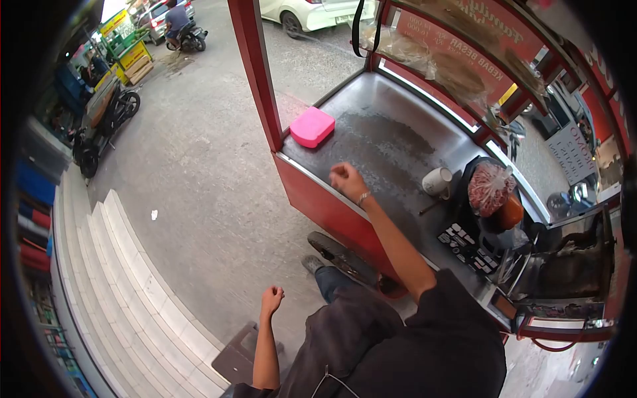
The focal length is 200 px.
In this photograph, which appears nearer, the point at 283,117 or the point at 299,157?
the point at 299,157

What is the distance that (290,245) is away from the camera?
5.080 feet

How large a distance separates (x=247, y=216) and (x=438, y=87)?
5.141ft

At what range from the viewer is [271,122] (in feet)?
1.824

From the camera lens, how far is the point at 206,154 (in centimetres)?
173.8

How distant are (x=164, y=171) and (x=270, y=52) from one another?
2347mm

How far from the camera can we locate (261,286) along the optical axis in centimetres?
144.8

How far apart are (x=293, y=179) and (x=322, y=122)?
277 millimetres

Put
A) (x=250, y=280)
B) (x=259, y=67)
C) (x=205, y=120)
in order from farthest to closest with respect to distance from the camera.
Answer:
1. (x=205, y=120)
2. (x=250, y=280)
3. (x=259, y=67)

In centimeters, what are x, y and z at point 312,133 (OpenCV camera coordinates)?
(-4.8, -24.8, 66.6)

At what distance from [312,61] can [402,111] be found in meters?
2.414

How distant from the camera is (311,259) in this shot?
56.92 inches

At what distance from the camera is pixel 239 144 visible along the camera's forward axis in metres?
1.825

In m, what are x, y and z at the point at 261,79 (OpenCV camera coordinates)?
(-0.149, -0.294, 0.391)

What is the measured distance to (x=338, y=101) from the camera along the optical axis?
0.775 meters

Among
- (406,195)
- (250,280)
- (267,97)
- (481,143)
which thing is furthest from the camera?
(250,280)

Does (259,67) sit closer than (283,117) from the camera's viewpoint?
Yes

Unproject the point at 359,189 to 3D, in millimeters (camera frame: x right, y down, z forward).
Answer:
(86, -43, 524)

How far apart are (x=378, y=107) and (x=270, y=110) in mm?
505

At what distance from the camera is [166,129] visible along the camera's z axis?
182.5cm

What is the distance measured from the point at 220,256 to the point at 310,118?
1.373 m

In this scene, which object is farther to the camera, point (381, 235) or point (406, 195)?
point (406, 195)

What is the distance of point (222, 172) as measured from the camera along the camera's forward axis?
172.1cm
